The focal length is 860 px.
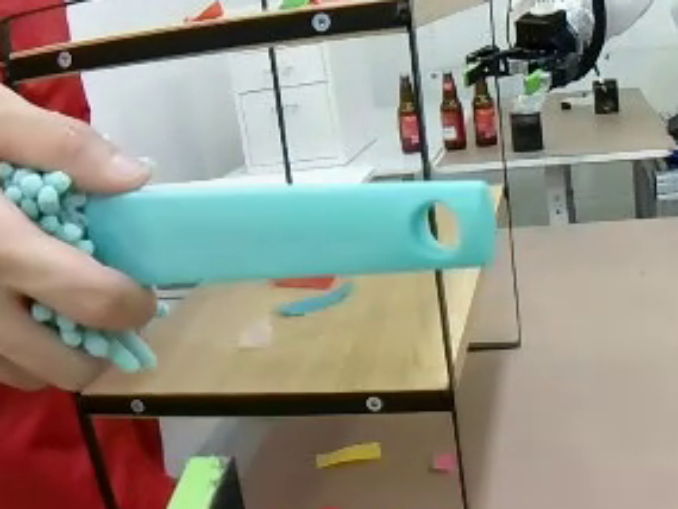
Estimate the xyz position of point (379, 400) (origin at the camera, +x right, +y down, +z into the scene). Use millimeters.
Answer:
(19, 70, 410)

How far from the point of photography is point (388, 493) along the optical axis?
24.02 inches

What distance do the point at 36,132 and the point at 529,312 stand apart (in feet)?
2.271

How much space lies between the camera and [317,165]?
231.1 cm

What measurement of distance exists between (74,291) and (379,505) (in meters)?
0.389

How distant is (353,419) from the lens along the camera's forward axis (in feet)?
2.400

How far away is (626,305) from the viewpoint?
86.4 centimetres

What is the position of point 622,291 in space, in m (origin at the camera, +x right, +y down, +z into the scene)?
(0.307, 0.042, 0.904)

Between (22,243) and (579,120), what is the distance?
230.9 cm

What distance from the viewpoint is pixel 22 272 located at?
0.857 ft

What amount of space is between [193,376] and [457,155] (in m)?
1.807

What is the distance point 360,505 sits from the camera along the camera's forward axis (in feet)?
1.985

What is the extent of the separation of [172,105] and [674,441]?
2053 millimetres

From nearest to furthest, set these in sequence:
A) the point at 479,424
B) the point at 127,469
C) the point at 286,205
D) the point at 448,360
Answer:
1. the point at 286,205
2. the point at 448,360
3. the point at 479,424
4. the point at 127,469

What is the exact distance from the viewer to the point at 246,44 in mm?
371

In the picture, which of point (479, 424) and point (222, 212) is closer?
point (222, 212)

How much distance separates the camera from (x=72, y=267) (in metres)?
0.267

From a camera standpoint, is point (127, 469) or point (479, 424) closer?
point (479, 424)

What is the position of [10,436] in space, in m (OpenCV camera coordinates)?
(-0.250, 0.137, 0.613)

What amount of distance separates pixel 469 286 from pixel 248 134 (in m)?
1.838

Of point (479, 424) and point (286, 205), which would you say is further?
point (479, 424)

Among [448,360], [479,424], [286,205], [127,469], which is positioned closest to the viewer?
[286,205]

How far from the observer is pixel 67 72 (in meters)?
0.396
